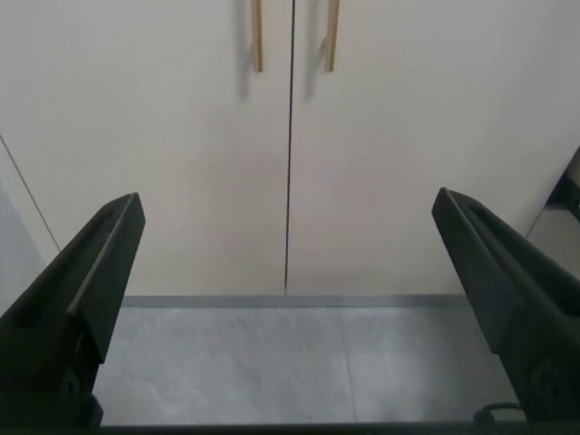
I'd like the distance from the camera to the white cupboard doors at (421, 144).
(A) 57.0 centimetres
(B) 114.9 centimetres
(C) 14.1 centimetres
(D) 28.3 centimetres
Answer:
(A) 57.0 centimetres
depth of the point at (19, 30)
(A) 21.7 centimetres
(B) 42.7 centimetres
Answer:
(B) 42.7 centimetres
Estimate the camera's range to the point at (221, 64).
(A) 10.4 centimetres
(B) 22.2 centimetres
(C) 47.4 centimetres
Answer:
(C) 47.4 centimetres
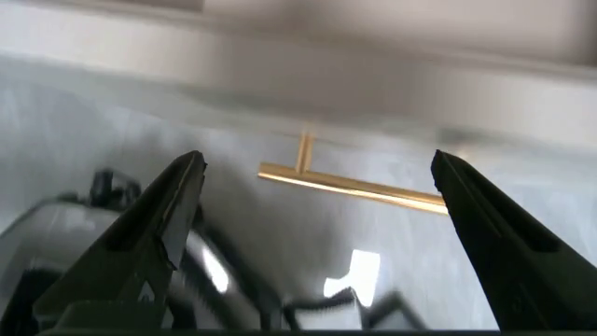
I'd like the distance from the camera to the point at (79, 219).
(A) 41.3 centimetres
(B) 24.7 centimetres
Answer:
(A) 41.3 centimetres
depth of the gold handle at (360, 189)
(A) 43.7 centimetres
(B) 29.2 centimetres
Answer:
(B) 29.2 centimetres
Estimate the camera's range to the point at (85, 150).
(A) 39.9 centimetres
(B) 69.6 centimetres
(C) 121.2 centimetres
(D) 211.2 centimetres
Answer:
(B) 69.6 centimetres
